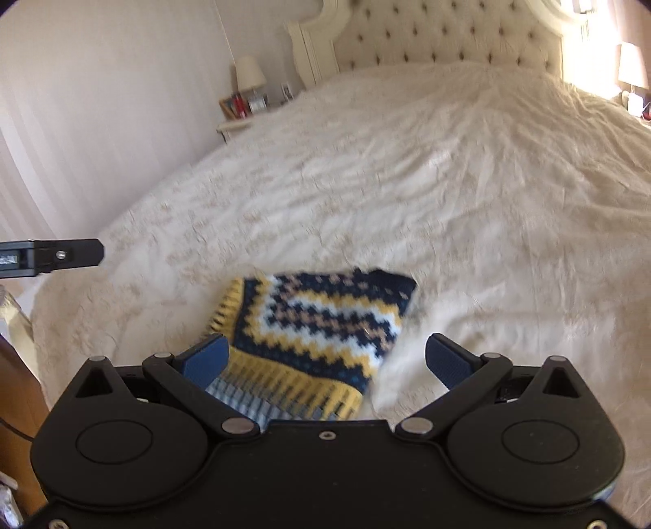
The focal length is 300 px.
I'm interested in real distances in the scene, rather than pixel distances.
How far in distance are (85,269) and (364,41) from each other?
1695mm

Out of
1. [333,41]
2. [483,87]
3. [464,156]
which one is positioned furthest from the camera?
[333,41]

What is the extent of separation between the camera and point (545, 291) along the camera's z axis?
295 millimetres

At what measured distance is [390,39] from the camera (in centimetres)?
129.2

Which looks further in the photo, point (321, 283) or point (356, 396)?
point (321, 283)

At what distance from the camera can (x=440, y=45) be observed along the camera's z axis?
1204 millimetres

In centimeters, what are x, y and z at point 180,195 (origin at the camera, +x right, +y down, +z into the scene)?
(-40.7, -19.4, 74.5)

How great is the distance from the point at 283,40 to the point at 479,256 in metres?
1.96

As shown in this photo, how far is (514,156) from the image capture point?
563 millimetres

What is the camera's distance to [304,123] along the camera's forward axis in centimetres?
100.1

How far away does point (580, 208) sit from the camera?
35.7 centimetres

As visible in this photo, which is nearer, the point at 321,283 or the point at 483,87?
the point at 321,283

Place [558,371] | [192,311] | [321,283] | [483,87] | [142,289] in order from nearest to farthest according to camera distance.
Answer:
1. [558,371]
2. [321,283]
3. [192,311]
4. [142,289]
5. [483,87]

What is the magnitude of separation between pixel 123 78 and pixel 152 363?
1822 mm

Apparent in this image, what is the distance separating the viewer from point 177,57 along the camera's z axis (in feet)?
4.52

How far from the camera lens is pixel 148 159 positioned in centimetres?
142.1

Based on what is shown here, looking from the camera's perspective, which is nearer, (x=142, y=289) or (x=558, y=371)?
(x=558, y=371)

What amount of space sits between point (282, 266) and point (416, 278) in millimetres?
199

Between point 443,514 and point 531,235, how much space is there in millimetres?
430

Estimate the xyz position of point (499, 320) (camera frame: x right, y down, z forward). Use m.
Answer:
(0.188, 0.060, 0.295)

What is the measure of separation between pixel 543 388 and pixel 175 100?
2.02m

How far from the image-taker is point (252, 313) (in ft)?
1.12

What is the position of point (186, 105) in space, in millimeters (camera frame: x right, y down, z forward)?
(-894, -1015, 1555)
